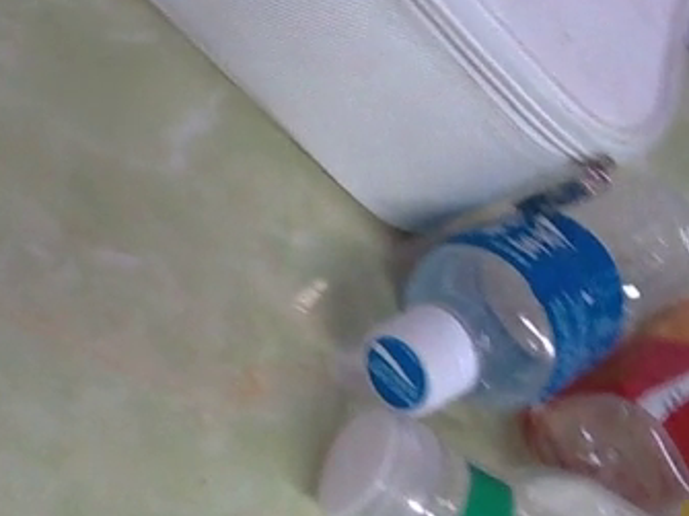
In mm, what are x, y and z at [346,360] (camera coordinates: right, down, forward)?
(0, 36, 286)

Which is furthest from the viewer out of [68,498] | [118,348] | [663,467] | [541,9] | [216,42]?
[663,467]

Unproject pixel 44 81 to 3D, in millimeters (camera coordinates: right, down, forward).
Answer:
(-93, -55, 240)

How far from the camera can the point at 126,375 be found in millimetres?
231

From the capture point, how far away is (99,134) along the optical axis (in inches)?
9.74

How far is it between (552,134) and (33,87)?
0.16 metres

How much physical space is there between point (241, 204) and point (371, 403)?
8.3cm

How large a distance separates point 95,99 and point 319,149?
0.08 metres

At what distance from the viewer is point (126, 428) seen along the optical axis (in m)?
0.23

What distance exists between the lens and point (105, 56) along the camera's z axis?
0.842 feet

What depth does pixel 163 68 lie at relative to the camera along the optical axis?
0.27 m

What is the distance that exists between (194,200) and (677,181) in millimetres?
320

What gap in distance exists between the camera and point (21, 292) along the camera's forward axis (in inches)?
8.56

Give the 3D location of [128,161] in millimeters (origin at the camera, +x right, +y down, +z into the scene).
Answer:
(-69, -31, 251)

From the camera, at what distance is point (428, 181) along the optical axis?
286mm

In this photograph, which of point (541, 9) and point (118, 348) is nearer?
point (118, 348)

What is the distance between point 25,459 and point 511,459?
19.1 centimetres

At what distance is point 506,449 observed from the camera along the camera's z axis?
325 mm

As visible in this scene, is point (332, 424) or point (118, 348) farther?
point (332, 424)

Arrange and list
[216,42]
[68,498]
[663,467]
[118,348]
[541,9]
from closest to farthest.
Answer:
[68,498]
[118,348]
[541,9]
[216,42]
[663,467]

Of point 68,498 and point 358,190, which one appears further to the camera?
point 358,190

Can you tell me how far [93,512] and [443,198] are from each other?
0.16 meters

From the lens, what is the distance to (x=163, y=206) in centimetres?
25.5
